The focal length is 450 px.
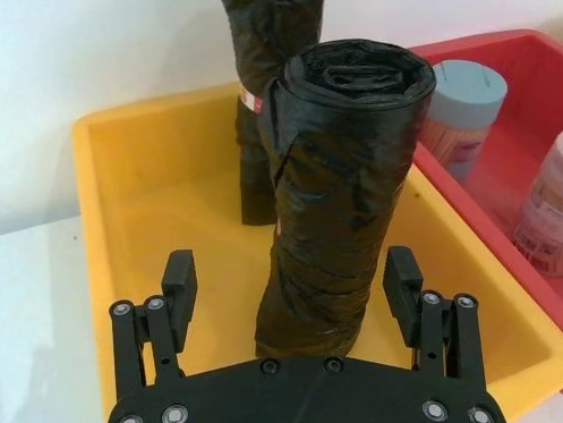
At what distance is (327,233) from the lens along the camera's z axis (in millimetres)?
166

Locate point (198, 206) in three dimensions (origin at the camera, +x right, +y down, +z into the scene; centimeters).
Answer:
(-5.9, -0.3, 31.7)

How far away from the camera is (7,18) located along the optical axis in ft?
0.747

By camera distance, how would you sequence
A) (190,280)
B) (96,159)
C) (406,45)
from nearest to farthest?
(190,280), (96,159), (406,45)

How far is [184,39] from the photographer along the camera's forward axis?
0.892ft

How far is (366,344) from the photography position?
0.819 feet

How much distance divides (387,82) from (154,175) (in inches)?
8.50

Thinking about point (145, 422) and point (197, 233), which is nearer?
point (145, 422)

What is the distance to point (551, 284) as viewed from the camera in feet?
0.914

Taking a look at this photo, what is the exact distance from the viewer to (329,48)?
0.149 m

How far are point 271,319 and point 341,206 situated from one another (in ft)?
0.267

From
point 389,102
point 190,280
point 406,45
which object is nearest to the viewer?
point 389,102

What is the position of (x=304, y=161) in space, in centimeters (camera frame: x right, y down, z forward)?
(0.7, -1.6, 14.5)

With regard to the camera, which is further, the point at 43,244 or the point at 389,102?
the point at 43,244

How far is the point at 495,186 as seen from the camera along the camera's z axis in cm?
33.9

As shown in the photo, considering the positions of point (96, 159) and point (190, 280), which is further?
point (96, 159)

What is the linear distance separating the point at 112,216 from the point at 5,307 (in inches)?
3.26

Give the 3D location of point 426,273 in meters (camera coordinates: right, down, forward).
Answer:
(0.079, 0.034, 0.242)

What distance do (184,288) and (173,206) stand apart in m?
0.168

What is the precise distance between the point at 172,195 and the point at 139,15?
0.402 ft

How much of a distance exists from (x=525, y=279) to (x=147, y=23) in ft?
0.787

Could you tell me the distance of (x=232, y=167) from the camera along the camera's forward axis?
340mm

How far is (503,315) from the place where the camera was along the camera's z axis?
0.194 meters
